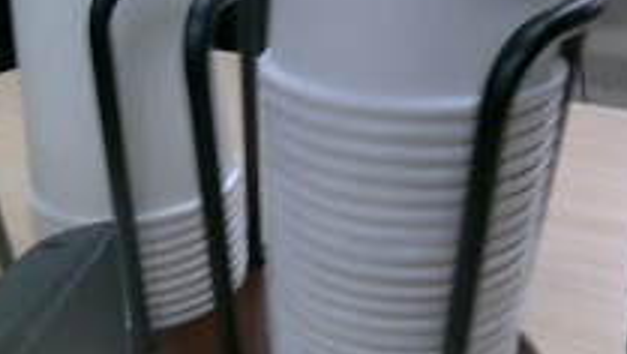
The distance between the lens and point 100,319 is 3.0 inches.
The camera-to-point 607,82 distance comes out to 61.4 inches.
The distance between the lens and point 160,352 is 8.4 inches.
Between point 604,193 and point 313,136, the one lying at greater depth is point 604,193.
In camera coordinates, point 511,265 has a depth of 6.3 inches.
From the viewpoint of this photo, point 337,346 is 6.5 inches away.
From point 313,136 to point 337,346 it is 2.2 inches.
